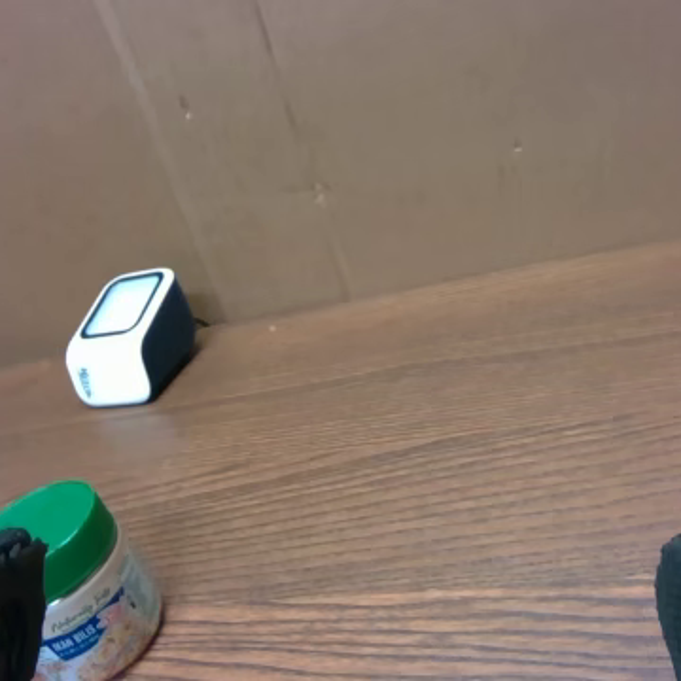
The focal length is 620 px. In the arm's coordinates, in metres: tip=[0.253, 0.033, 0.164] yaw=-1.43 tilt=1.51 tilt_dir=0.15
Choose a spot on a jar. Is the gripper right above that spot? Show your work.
Jar: at (99, 587)
Spot straight below the gripper: below the image
Error right in the image ≈ -0.165 m
Error up in the image ≈ 0.130 m
Image right, in the arm's axes = (cos(yaw), sin(yaw)) = (cos(-1.43), sin(-1.43)) = (0.140, -0.990)
Image up, in the arm's axes = (-sin(yaw), cos(yaw)) = (0.990, 0.140)
Move = error right × image right + error up × image up = -0.165 × (0.140, -0.990) + 0.130 × (0.990, 0.140) = (0.106, 0.182) m
Target = tip + move = (0.253, 0.033) + (0.106, 0.182) = (0.359, 0.215) m
Distance to move = √(0.106² + 0.182²) = 0.211 m
Lined up (within 0.02 m)? 0.211 ≥ 0.02, so no
